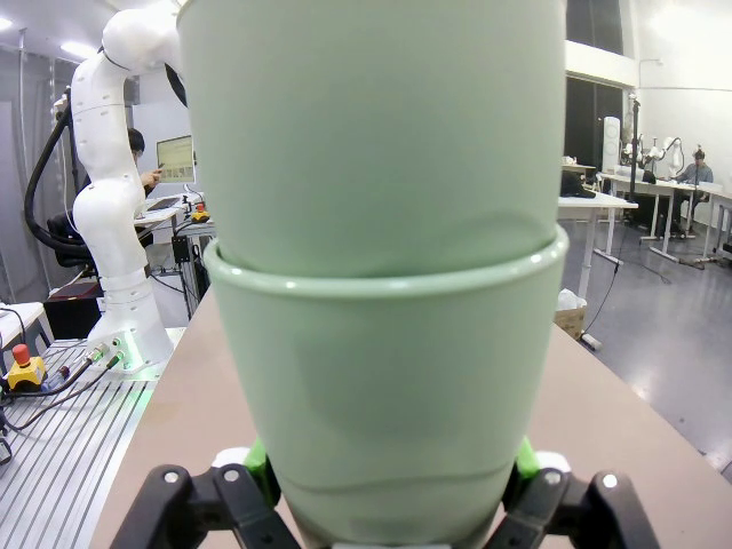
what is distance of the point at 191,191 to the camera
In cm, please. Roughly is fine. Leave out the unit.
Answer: 304
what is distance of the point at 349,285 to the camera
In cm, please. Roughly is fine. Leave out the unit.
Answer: 6
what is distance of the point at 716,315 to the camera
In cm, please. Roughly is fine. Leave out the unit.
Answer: 240
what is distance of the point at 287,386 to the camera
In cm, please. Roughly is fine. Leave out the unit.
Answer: 7
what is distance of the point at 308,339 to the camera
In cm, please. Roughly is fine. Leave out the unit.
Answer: 7
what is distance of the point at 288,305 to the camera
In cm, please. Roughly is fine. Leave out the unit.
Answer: 6
